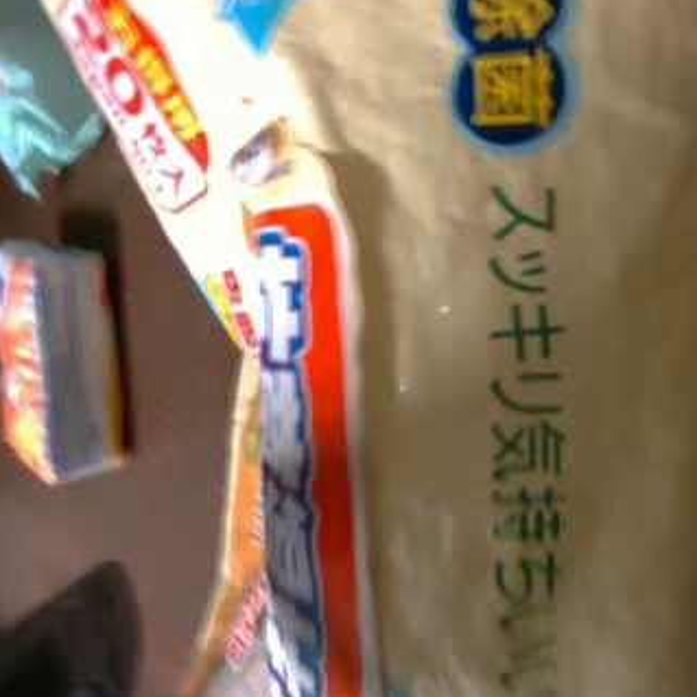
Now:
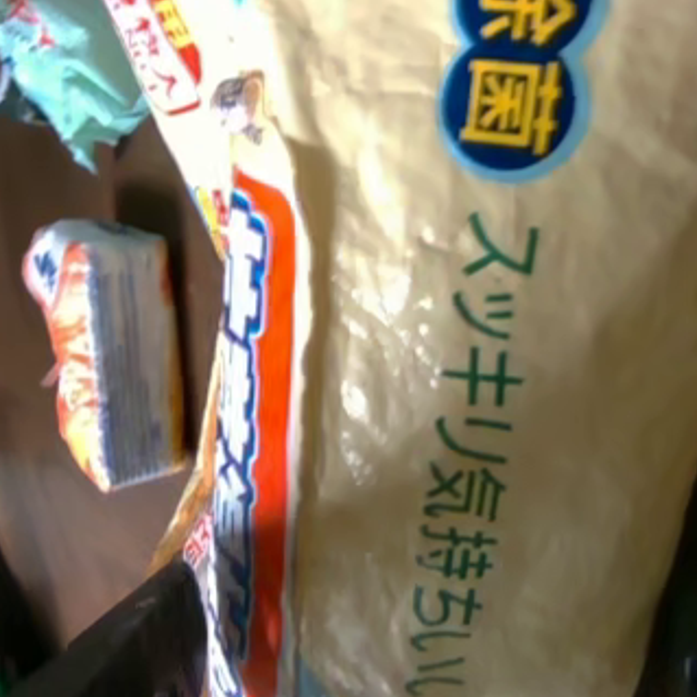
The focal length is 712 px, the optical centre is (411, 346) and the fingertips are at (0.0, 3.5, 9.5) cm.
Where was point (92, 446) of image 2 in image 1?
[38, 444]
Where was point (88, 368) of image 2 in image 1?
[34, 371]
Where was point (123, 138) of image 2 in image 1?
[65, 169]
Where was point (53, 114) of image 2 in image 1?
[2, 148]
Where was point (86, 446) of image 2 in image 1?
[32, 444]
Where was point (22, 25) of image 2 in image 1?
out of view
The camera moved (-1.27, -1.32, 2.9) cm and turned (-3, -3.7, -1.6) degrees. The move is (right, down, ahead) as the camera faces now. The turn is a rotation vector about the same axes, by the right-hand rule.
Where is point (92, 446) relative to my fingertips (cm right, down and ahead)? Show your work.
Match in image 1: (38, 444)
Lens distortion: small
Without the rotation = (38, 444) rotated by (3, 3.7, 1.6) degrees = (95, 394)
Disparity in y = 394 - 446 = -52 px
Pixels from centre = 394 - 346 = 48 px
Depth = (focal length * move down - pixels from centre * move ahead) / disparity = (712 * (-1.32) - 48 * 2.9) / (-52) = (-939.84 - 139.2) / (-52) = -1079.04 / (-52) = 20.8 cm
Right of the camera = (x - centre x) * depth / focal length = (92 - 411) * 20.8 / 712 = -9.3 cm
Down from the camera = (y - centre y) * depth / focal length = (446 - 346) * 20.8 / 712 = 2.9 cm
Offset = (right, down, depth) - fingertips = (-9.3, 2.9, 20.8) - (0.0, 3.5, 9.5) = (-9.3, -0.6, 11.3) cm
If I closed now, would that point be between the fingertips? no
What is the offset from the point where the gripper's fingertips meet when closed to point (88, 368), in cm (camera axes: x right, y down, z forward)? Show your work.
Match in image 1: (34, 371)
Lens distortion: small
Without the rotation = (34, 371) rotated by (3, 3.7, 1.6) degrees = (91, 324)
Disparity in y = 324 - 368 = -44 px
Pixels from centre = 324 - 346 = -22 px
Depth = (focal length * move down - pixels from centre * move ahead) / disparity = (712 * (-1.32) - (-22) * 2.9) / (-44) = (-939.84 - (-63.8)) / (-44) = -876.04 / (-44) = 19.9 cm
Right of the camera = (x - centre x) * depth / focal length = (88 - 411) * 19.9 / 712 = -9.0 cm
Down from the camera = (y - centre y) * depth / focal length = (368 - 346) * 19.9 / 712 = 0.6 cm
Offset = (right, down, depth) - fingertips = (-9.0, 0.6, 19.9) - (0.0, 3.5, 9.5) = (-9.0, -2.9, 10.4) cm
If I closed now, would that point be between the fingertips? no
